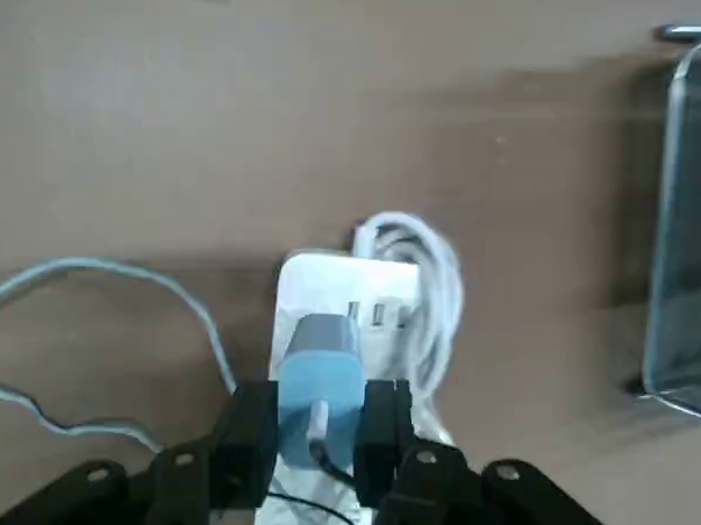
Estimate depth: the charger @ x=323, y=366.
132mm
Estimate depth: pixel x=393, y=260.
243mm
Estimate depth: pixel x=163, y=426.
250mm
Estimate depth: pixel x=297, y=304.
234mm
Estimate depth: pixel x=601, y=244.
339mm
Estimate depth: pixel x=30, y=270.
215mm
